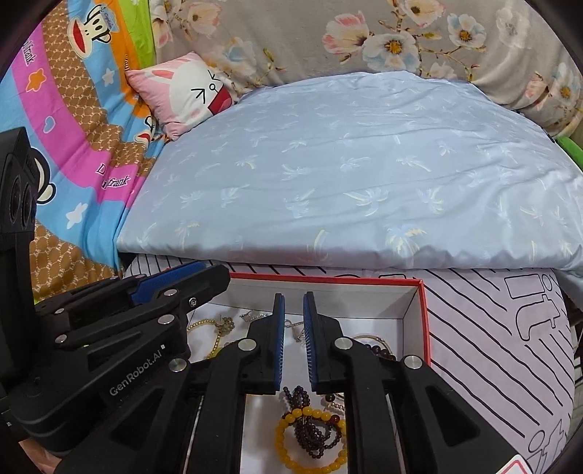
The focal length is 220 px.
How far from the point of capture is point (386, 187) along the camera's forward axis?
247mm

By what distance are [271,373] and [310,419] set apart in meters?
0.110

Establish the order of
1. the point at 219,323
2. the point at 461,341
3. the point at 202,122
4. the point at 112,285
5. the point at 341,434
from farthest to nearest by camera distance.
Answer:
1. the point at 202,122
2. the point at 219,323
3. the point at 461,341
4. the point at 341,434
5. the point at 112,285

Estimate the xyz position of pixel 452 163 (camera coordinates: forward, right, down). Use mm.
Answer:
(260, 238, -123)

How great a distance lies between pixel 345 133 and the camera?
0.369 meters

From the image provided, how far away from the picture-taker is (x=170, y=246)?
27.2 centimetres

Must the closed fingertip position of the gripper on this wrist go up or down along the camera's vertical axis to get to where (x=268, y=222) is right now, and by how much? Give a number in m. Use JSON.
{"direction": "up", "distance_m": 0.062}

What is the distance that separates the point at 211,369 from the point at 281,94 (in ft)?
2.717

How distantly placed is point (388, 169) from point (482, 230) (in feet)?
0.486

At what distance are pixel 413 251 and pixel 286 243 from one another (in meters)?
0.123

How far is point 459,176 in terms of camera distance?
0.775ft

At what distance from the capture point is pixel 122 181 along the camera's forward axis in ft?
1.284

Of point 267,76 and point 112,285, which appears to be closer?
point 112,285

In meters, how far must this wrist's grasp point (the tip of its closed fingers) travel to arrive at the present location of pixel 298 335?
0.078

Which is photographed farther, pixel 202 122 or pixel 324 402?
pixel 202 122

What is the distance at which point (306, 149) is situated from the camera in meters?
0.349

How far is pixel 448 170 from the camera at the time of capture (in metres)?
0.250

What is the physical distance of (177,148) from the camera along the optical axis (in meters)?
0.544

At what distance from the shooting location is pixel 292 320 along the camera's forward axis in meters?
0.204

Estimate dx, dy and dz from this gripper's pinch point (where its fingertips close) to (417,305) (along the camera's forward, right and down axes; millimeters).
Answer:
(9, 87, 6)

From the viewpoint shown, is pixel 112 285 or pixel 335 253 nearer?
pixel 112 285

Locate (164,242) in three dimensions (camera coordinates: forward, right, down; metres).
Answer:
(0.277, -0.177, -0.004)

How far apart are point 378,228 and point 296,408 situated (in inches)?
6.92

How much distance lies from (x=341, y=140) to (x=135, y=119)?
2.180 feet

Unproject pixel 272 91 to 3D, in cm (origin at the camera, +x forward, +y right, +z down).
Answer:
(68.0, -7.5, -55.8)

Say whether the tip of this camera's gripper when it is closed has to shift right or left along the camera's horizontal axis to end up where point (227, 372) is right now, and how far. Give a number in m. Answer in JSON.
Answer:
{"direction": "left", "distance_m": 0.022}

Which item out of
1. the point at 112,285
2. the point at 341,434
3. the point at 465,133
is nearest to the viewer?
the point at 112,285
